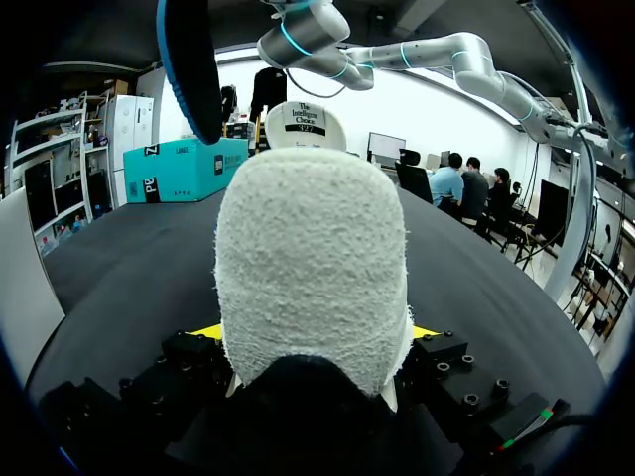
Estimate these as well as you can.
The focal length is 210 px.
Depth estimate for the point at <355, 115>, please. A rough figure will do.
Answer: 276 cm.
Would you say the point at <452, 163> or the point at <169, 296> is farther from the camera?
Answer: The point at <452, 163>.
Work out how far the point at <298, 237> is from the point at <452, 163>. A rough figure will do.
Answer: 277 cm.
If you measured from the camera, would the point at <185, 189> or the point at <325, 282> be closer?
Answer: The point at <325, 282>.
Quick one: depth of the point at <298, 237>? A rough figure will do.
Answer: 5 cm.
